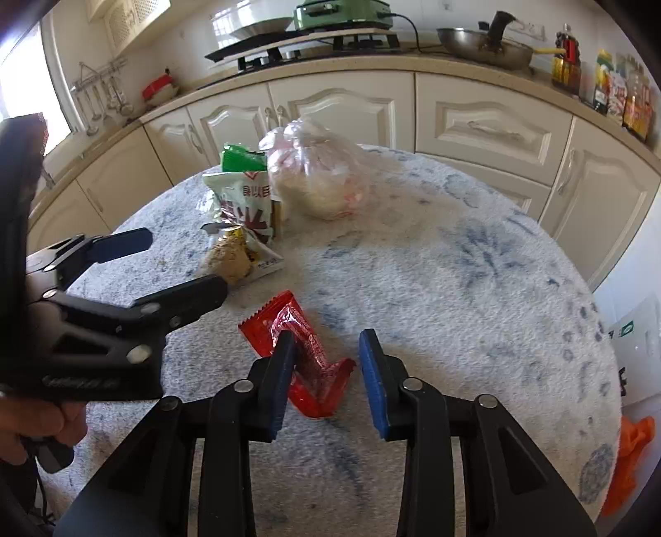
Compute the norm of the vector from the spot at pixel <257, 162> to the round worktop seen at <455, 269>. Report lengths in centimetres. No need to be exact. About 14 cm
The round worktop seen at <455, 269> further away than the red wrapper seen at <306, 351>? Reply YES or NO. YES
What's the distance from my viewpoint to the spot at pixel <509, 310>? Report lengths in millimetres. About 119 mm
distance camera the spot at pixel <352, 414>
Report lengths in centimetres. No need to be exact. About 11 cm
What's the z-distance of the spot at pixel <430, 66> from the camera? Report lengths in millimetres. About 383 mm
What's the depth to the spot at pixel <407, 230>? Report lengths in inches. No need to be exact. About 7 in
